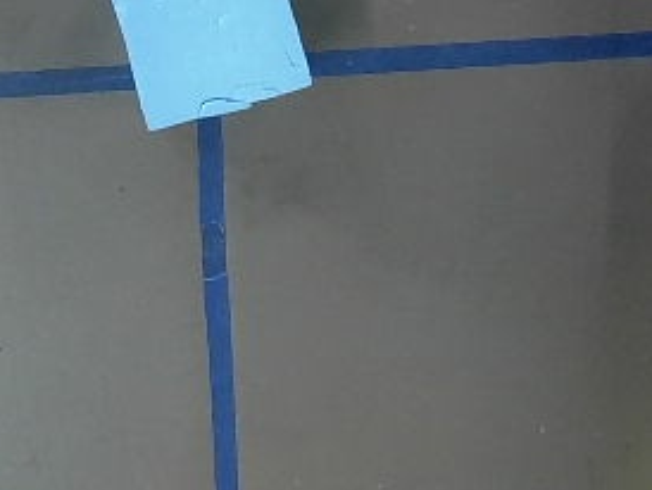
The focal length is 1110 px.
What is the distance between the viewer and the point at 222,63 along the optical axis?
1.256ft

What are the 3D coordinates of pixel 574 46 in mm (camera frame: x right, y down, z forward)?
(98, -79, 459)

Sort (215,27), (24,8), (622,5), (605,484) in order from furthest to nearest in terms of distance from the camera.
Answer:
(605,484), (622,5), (24,8), (215,27)

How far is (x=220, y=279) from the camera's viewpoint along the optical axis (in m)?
0.46

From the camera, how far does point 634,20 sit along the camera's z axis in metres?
0.46

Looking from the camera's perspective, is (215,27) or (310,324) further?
(310,324)

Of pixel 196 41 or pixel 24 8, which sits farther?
pixel 24 8

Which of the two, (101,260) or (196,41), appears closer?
(196,41)

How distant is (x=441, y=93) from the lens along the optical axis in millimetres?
455

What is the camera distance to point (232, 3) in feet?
1.24

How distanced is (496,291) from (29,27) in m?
0.22

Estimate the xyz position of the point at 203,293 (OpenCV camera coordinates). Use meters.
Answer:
(-0.051, 0.020, 0.458)

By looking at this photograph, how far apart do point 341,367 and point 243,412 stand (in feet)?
0.15

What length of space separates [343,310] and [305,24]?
119 millimetres

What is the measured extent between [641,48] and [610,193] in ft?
0.20

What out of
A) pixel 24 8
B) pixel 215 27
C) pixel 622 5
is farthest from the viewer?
pixel 622 5

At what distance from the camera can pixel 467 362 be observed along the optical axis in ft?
1.58

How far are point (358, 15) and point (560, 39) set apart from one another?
0.269 ft

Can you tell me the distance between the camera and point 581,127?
1.531 ft

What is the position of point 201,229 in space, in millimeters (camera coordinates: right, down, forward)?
(-51, -6, 452)

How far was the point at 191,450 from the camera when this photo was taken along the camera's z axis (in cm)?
47.2

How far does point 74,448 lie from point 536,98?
0.24 m

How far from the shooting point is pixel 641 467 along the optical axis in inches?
19.82
